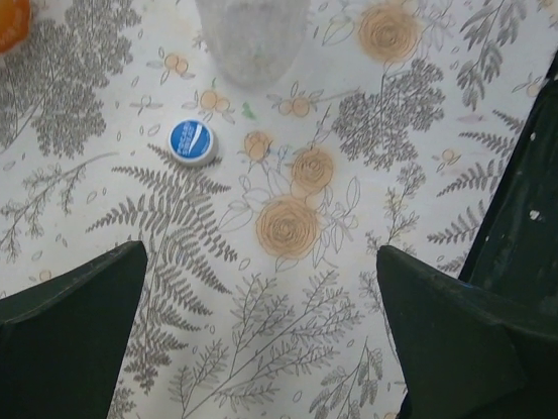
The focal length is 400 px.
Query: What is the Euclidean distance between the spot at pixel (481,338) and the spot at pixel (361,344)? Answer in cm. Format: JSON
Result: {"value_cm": 18.2}
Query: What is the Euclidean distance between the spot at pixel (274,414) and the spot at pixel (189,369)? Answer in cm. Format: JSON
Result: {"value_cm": 6.1}
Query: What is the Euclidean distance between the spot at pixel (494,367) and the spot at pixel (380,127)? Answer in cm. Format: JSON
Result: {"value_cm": 20.4}
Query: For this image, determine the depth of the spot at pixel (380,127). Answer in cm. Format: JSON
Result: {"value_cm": 26.2}
